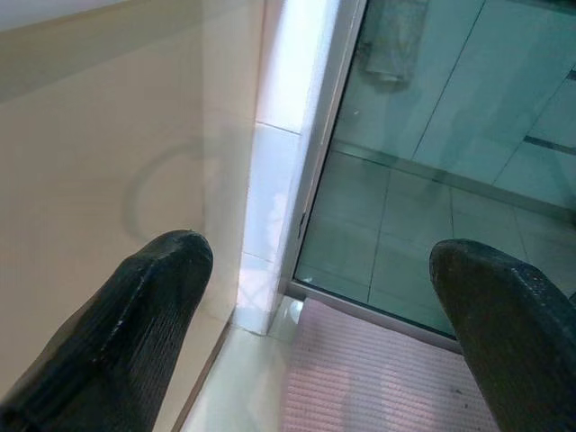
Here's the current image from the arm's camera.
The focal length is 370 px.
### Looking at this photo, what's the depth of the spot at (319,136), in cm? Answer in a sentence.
From the lens, the spot at (319,136) is about 58.3cm away.

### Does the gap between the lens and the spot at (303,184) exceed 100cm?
No

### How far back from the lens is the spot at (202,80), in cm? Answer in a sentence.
Looking through the camera, the spot at (202,80) is about 31.8cm away.

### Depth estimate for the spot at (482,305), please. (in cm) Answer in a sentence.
The estimated depth of the spot at (482,305) from the camera is 7.7cm.

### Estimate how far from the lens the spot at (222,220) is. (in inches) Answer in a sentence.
From where the picture was taken, the spot at (222,220) is about 20.7in away.

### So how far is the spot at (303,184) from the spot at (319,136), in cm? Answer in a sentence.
The segment joining the spot at (303,184) and the spot at (319,136) has a length of 8.5cm.

